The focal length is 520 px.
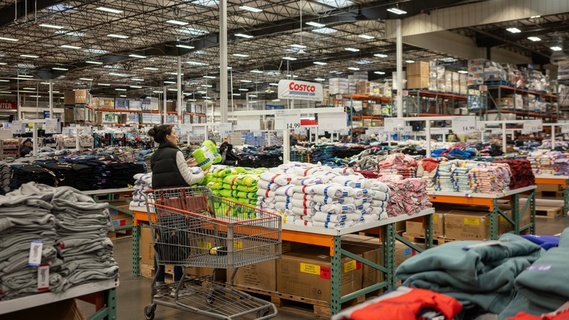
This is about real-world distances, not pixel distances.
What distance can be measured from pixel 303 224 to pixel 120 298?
2326mm

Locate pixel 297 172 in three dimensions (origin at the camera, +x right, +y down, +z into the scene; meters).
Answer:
(0.14, 0.13, 5.45)

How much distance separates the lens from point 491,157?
380 inches

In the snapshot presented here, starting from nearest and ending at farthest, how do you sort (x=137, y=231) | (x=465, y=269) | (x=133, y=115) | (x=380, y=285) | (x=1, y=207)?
(x=465, y=269) → (x=1, y=207) → (x=380, y=285) → (x=137, y=231) → (x=133, y=115)

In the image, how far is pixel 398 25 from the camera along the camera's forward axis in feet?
58.6

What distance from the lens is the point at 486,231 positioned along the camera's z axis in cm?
759

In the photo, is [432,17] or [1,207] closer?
[1,207]

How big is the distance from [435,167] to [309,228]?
369 cm

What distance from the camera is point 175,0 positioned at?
701 inches

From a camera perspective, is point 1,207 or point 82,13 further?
point 82,13

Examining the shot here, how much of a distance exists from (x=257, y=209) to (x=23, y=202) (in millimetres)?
2320

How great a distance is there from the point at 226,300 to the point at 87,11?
17169 mm

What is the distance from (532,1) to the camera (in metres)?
16.0

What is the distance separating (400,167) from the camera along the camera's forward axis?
25.7ft

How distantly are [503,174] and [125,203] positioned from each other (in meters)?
6.43

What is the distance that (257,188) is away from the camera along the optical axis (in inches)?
223

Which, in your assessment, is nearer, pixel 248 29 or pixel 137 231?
pixel 137 231

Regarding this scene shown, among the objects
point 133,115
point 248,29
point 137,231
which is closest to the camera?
point 137,231

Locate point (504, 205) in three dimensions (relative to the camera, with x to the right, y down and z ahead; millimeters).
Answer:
(3700, 767, 8742)

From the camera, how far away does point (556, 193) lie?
1334 centimetres

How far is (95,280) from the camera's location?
10.3ft

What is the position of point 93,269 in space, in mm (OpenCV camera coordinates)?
(-1154, 661, 3131)

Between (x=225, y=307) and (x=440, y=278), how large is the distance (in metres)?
3.44
